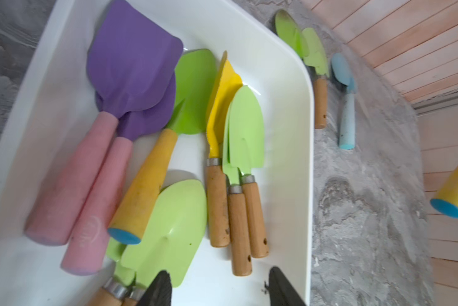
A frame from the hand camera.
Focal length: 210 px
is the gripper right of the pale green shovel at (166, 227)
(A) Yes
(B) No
(A) Yes

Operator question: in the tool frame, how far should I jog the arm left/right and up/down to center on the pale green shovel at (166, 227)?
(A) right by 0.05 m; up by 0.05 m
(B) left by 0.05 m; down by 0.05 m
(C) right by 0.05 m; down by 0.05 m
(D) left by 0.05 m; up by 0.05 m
(B) left by 0.05 m; down by 0.05 m

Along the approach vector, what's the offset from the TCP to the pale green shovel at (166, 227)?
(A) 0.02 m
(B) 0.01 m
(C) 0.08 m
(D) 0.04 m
(C) 0.08 m

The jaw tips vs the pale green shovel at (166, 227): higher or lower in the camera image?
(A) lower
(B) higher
(A) lower

